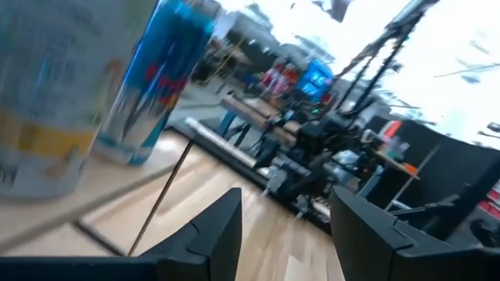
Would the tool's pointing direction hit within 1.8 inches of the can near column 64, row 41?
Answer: no
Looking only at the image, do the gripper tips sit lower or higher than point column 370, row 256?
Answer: higher
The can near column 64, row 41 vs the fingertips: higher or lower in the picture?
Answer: higher
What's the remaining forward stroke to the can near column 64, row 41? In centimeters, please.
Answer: about 3.0 centimeters
